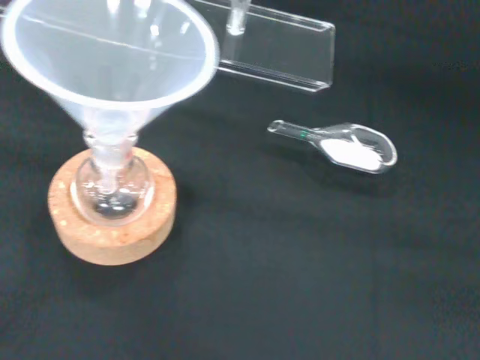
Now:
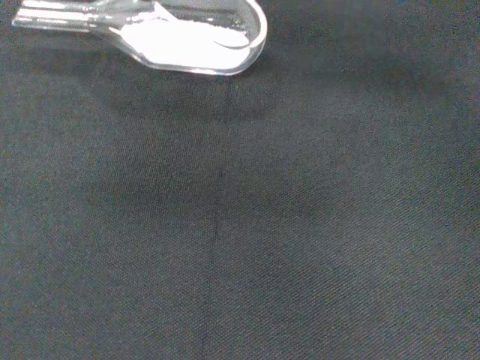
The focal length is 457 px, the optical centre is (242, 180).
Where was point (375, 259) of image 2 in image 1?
[448, 270]
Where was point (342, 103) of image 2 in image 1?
[426, 195]
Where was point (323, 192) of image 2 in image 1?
[423, 237]
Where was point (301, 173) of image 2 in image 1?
[411, 226]
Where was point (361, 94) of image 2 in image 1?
[435, 192]
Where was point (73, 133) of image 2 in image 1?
[300, 191]
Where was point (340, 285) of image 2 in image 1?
[434, 279]
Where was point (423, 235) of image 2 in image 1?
[468, 262]
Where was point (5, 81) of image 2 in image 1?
[260, 159]
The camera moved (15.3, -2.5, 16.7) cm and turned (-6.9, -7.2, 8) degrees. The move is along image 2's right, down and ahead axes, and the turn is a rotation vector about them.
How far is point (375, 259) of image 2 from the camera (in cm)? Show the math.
Match in image 1: (448, 270)
Lens distortion: small
Corrected for the turn = (448, 270) rotated by (6.9, 7.2, -8) degrees = (526, 183)
Parallax in x = 526 - 375 = 151 px
Pixels from centre = 526 - 242 = 284 px
Depth = (focal length · move right - pixels from centre · move ahead) / parallax = (457 · 15.3 - 284 · 16.7) / 151 = (6992.1 - 4742.8) / 151 = 2249.3 / 151 = 14.9 cm
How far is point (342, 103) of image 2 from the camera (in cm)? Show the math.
Match in image 1: (426, 195)
Lens distortion: small
Corrected for the turn = (426, 195) rotated by (6.9, 7.2, -8) degrees = (494, 107)
Parallax in x = 494 - 342 = 152 px
Pixels from centre = 494 - 242 = 252 px
Depth = (focal length · move right - pixels from centre · move ahead) / parallax = (457 · 15.3 - 252 · 16.7) / 152 = (6992.1 - 4208.4) / 152 = 2783.7 / 152 = 18.3 cm
